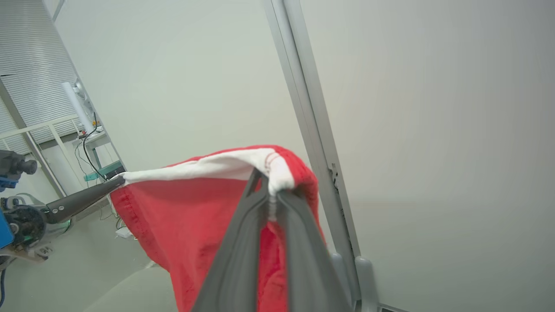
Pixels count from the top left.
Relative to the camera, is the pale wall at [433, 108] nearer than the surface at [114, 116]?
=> Yes.
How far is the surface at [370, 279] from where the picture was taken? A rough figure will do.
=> 57 centimeters or so.
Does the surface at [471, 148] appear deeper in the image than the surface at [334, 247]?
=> No.
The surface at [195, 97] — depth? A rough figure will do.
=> Depth: 63 centimeters.
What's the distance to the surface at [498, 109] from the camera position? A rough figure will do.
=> Close to 30 centimeters.
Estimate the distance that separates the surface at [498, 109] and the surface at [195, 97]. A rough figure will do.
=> It comes to 66 centimeters.
